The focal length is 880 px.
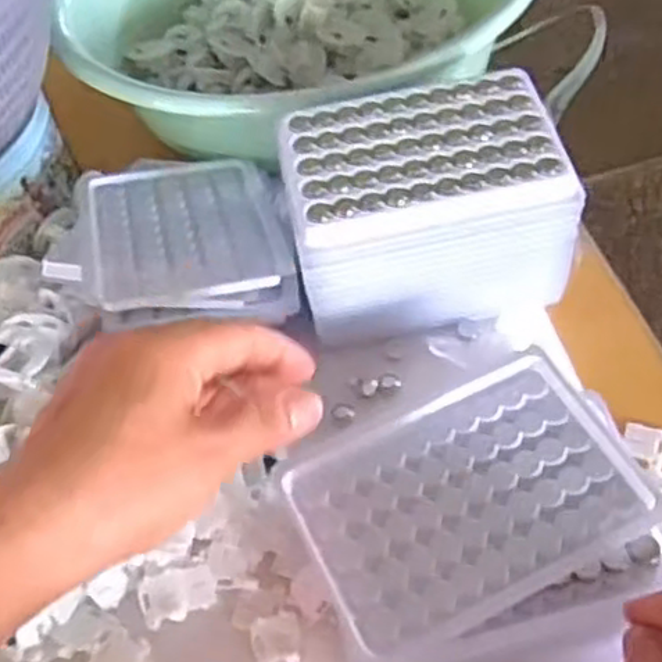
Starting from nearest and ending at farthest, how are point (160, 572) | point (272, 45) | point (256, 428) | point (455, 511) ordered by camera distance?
point (256, 428) < point (455, 511) < point (160, 572) < point (272, 45)

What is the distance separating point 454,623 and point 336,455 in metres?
0.086

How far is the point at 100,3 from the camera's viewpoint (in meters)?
0.586

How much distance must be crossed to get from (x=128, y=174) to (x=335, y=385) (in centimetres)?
17.8

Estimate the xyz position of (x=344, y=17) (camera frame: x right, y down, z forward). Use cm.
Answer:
(1.0, -21.1, 59.7)

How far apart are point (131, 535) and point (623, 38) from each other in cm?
178.8

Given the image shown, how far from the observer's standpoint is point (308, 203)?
394mm

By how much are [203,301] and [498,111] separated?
16.7cm

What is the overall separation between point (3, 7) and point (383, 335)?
0.238 meters

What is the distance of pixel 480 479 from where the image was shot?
35.1 cm

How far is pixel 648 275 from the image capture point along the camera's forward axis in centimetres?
141.4

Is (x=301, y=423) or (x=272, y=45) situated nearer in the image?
(x=301, y=423)

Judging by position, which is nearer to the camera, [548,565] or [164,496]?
[164,496]

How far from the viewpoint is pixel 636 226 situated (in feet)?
4.884

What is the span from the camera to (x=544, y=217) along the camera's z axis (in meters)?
0.399

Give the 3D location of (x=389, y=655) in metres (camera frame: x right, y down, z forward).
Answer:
(0.021, 0.115, 0.311)

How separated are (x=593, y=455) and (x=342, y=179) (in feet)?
0.538

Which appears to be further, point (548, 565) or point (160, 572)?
point (160, 572)

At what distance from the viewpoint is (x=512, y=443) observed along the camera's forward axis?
0.359 metres

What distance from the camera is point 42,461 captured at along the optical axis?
0.272 metres

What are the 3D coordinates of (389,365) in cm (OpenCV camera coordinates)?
(3.0, 1.8, 45.4)

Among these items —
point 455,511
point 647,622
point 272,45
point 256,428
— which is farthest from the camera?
point 272,45

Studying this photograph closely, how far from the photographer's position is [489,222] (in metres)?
0.397
